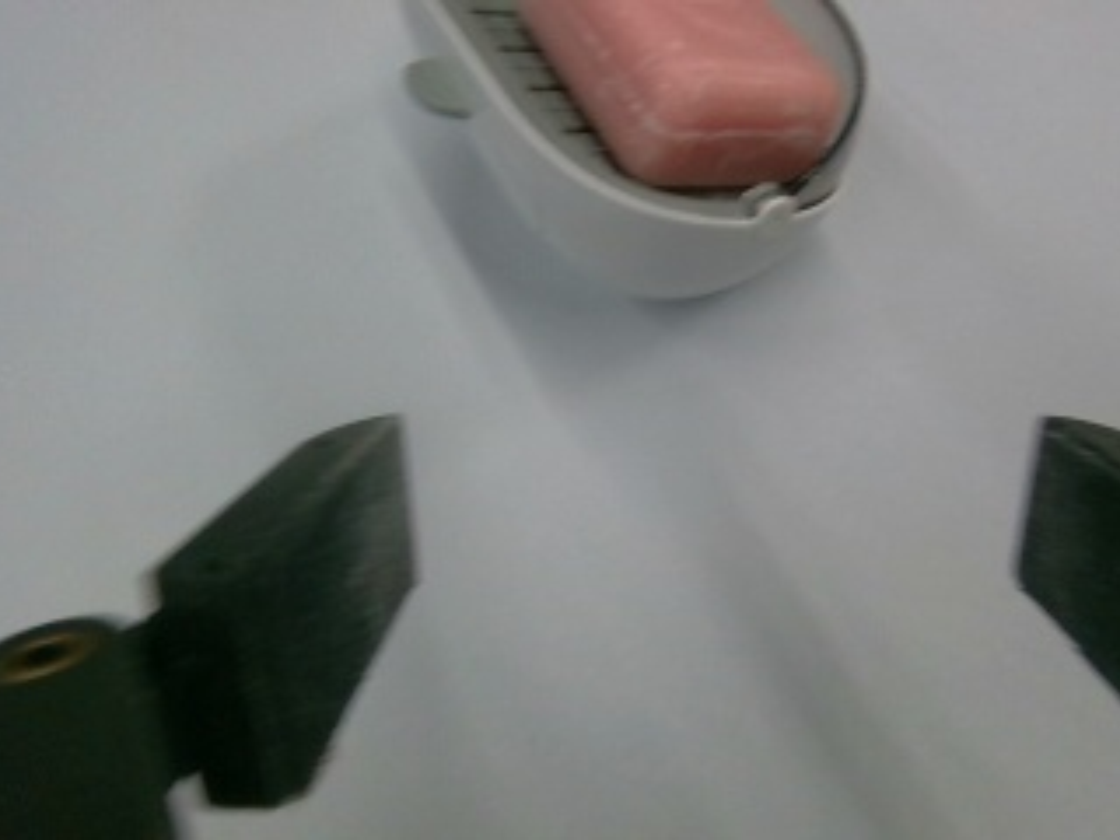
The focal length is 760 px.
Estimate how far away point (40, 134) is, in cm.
25.0
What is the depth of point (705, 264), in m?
0.168
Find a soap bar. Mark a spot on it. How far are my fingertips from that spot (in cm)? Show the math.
Where the fingertips would meet: at (716, 463), depth ~ 11.2 cm
Soap bar: at (705, 96), depth ~ 15.4 cm
Ahead = object depth - fingertip depth = 15.4 - 11.2 = 4.2 cm
Right of the fingertips ~ 0.1 cm
Down from the fingertips ~ -7.2 cm
Straight-line distance = sqrt(ahead**2 + right**2 + down**2) = sqrt(4.2**2 + 0.1**2 + (-7.2)**2) = 8.3 cm
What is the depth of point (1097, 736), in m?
0.153
